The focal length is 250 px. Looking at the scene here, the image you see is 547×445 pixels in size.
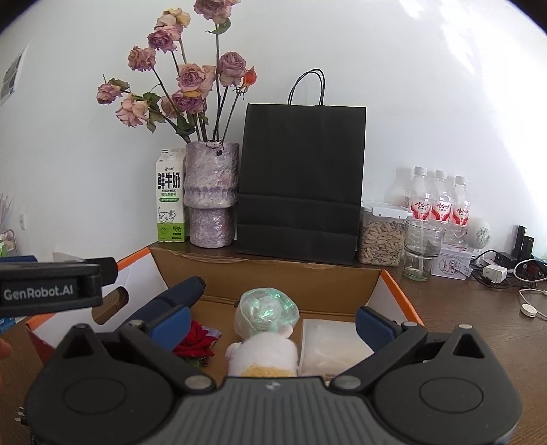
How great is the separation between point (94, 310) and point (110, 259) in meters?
0.12

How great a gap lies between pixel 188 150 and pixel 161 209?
16.3 centimetres

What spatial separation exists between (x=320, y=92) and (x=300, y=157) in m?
0.18

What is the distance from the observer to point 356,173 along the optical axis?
0.46 m

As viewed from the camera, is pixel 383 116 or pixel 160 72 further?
pixel 160 72

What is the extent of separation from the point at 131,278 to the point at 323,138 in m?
0.42

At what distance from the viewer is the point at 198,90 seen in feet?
1.31

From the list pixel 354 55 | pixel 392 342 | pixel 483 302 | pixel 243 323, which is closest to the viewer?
pixel 392 342

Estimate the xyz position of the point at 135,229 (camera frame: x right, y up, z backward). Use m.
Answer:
(-0.446, 0.056, -0.737)

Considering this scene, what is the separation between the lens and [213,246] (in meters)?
0.58

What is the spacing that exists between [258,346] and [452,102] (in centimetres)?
71.5

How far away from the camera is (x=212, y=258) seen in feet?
1.09

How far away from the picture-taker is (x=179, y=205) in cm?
58.3

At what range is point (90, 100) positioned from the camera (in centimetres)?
63.5

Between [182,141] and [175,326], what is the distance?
2.135 ft

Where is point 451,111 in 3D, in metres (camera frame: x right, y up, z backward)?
(0.462, 0.352, -0.470)

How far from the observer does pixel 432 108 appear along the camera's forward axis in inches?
18.90

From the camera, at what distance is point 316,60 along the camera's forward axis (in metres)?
0.50

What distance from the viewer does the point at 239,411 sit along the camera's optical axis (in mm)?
46

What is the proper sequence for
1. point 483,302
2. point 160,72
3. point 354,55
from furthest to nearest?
point 160,72 > point 354,55 > point 483,302

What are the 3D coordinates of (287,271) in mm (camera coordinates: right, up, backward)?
(17, -31, -322)

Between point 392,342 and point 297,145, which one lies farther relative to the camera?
point 297,145

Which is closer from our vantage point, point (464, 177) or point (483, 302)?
point (483, 302)
